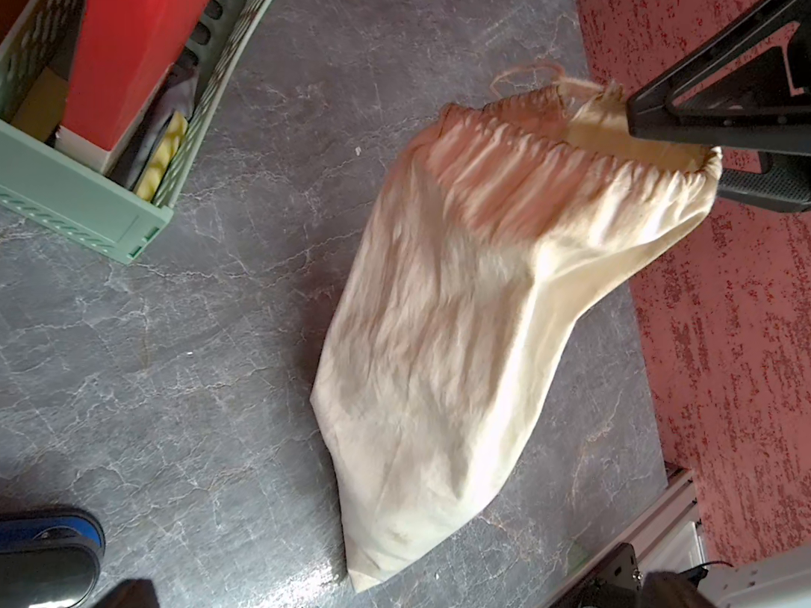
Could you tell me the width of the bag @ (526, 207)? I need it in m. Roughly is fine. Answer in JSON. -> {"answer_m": 0.13}
